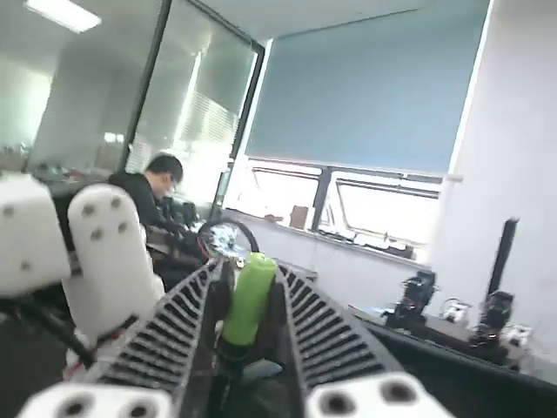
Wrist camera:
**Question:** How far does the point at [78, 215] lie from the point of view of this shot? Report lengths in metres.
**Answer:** around 0.14m

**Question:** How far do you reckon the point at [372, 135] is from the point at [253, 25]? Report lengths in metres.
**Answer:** around 1.31m

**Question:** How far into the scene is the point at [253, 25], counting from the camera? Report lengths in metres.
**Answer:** around 3.00m

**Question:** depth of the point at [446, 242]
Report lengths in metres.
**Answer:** around 2.09m

